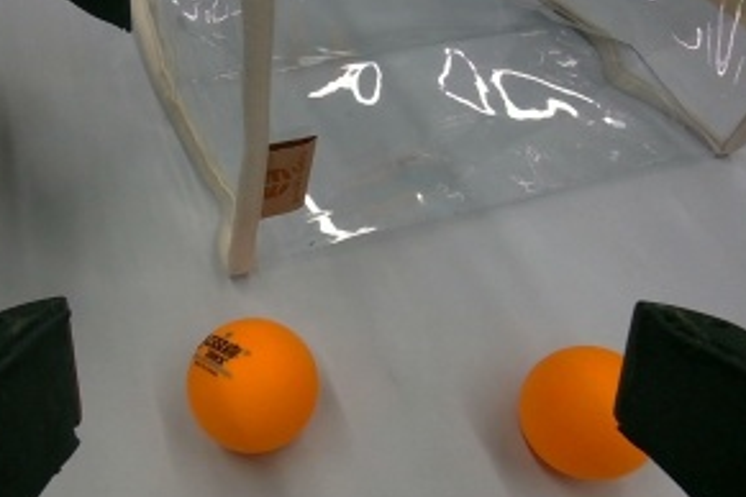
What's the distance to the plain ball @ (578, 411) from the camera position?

Depth: 15.8 centimeters.

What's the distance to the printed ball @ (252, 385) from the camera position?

Depth: 15.2 centimeters.

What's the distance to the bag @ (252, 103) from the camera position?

Depth: 14.6 centimeters.

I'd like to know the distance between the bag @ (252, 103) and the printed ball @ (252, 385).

Around 7.5 centimeters.

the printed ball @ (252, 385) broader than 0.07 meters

no

